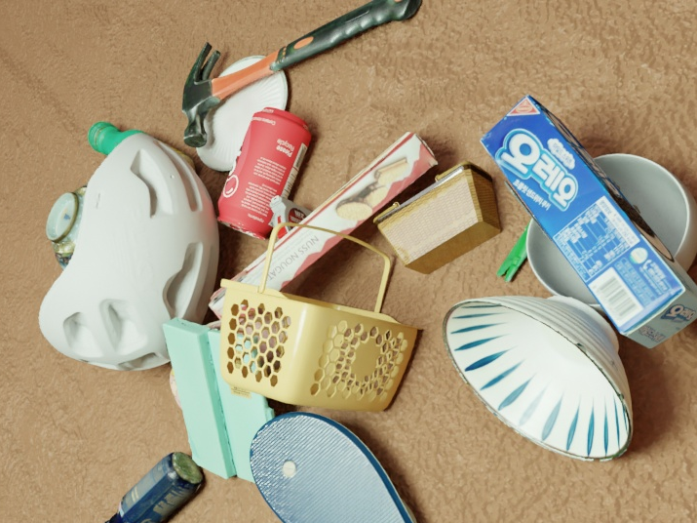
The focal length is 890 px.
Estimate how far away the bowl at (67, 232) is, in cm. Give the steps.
Edge pixels: (80, 187), (63, 268)
Real size ~ 11.6 cm
Apparent size = sqrt((80 - 63)**2 + (268 - 187)**2) = 83 px
Depth = focal length * real size / apparent size = 890 * 11.6 / 83 = 124.4 cm
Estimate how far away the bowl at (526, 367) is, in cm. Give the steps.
Edge pixels: (454, 365), (624, 366)
Real size ~ 14.1 cm
Apparent size = sqrt((624 - 454)**2 + (366 - 365)**2) = 170 px
Depth = focal length * real size / apparent size = 890 * 14.1 / 170 = 73.8 cm
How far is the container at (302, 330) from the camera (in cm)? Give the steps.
Edge pixels: (220, 330), (418, 330)
Real size ~ 19.4 cm
Apparent size = 418 - 220 = 198 px
Depth = focal length * real size / apparent size = 890 * 19.4 / 198 = 87.2 cm
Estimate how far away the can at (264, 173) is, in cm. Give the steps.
Edge pixels: (289, 112), (239, 232)
Real size ~ 15.4 cm
Apparent size = sqrt((289 - 239)**2 + (232 - 112)**2) = 130 px
Depth = focal length * real size / apparent size = 890 * 15.4 / 130 = 105.4 cm
